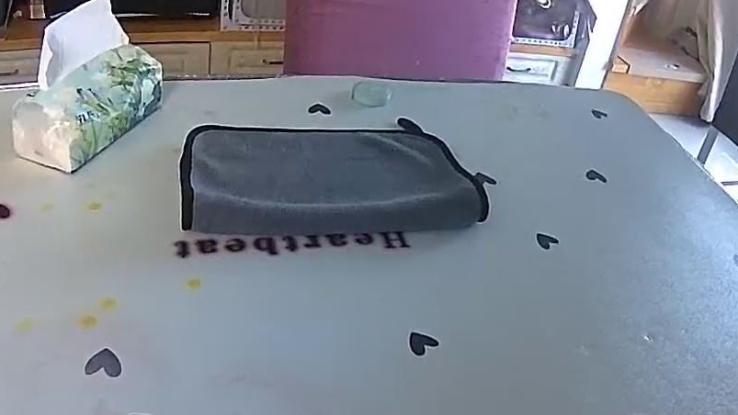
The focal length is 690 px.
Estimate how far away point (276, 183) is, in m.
0.680
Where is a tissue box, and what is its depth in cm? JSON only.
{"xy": [62, 126], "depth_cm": 62.2}
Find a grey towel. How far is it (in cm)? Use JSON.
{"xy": [245, 179], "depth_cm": 67.8}
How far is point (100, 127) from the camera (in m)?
0.658
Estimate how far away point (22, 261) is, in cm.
54.7
